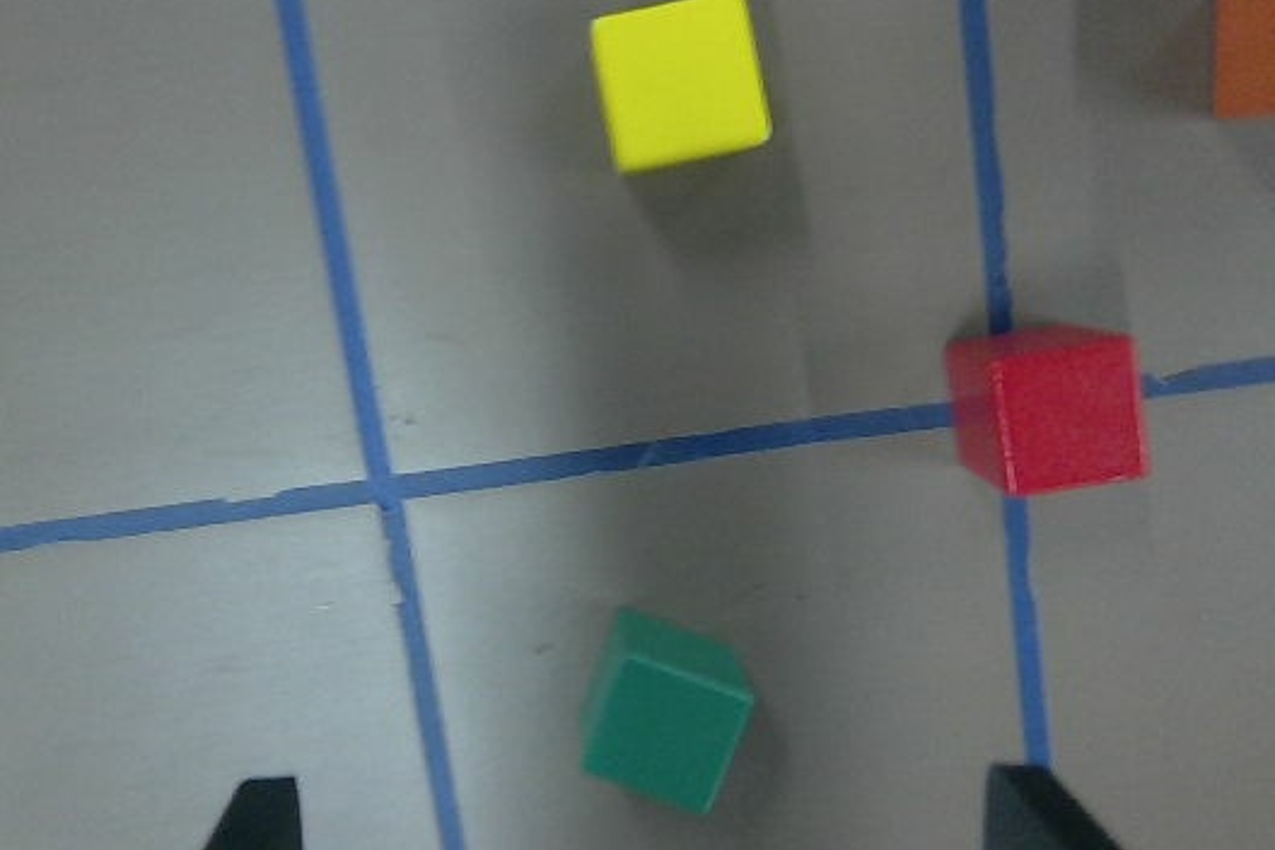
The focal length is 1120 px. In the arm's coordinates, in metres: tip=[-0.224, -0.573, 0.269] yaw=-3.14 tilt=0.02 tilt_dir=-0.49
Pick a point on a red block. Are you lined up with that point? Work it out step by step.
Red block: pixel (1049, 399)
Spot straight below the gripper: (596, 467)
Error right in the image ≈ 0.151 m
Error up in the image ≈ 0.029 m
Image right, in the arm's axes = (cos(yaw), sin(yaw)) = (cos(-3.14), sin(-3.14)) = (-1.000, -0.002)
Image up, in the arm's axes = (-sin(yaw), cos(yaw)) = (0.002, -1.000)
Move = error right * image right + error up * image up = 0.151 * (-1.000, -0.002) + 0.029 * (0.002, -1.000) = (-0.151, -0.029) m
New position = tip + move = (-0.224, -0.573) + (-0.151, -0.029) = (-0.375, -0.602) m
Length of the move = sqrt((-0.151)^2 + (-0.029)^2) = 0.154 m
Lined up (within 0.02 m)? 0.154 >= 0.02, so no
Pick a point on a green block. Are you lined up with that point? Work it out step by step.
Green block: pixel (672, 701)
Spot straight below the gripper: (596, 467)
Error right in the image ≈ 0.025 m
Error up in the image ≈ -0.076 m
Image right, in the arm's axes = (cos(yaw), sin(yaw)) = (cos(-3.14), sin(-3.14)) = (-1.000, -0.002)
Image up, in the arm's axes = (-sin(yaw), cos(yaw)) = (0.002, -1.000)
Move = error right * image right + error up * image up = 0.025 * (-1.000, -0.002) + (-0.076) * (0.002, -1.000) = (-0.025, 0.076) m
New position = tip + move = (-0.224, -0.573) + (-0.025, 0.076) = (-0.249, -0.497) m
Length of the move = sqrt((-0.025)^2 + 0.076^2) = 0.080 m
Lined up (within 0.02 m)? 0.080 >= 0.02, so no
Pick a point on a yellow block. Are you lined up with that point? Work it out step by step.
Yellow block: pixel (677, 68)
Spot straight below the gripper: (596, 467)
Error right in the image ≈ 0.026 m
Error up in the image ≈ 0.140 m
Image right, in the arm's axes = (cos(yaw), sin(yaw)) = (cos(-3.14), sin(-3.14)) = (-1.000, -0.002)
Image up, in the arm's axes = (-sin(yaw), cos(yaw)) = (0.002, -1.000)
Move = error right * image right + error up * image up = 0.026 * (-1.000, -0.002) + 0.140 * (0.002, -1.000) = (-0.026, -0.140) m
New position = tip + move = (-0.224, -0.573) + (-0.026, -0.140) = (-0.250, -0.713) m
Length of the move = sqrt((-0.026)^2 + (-0.140)^2) = 0.142 m
Lined up (within 0.02 m)? 0.142 >= 0.02, so no
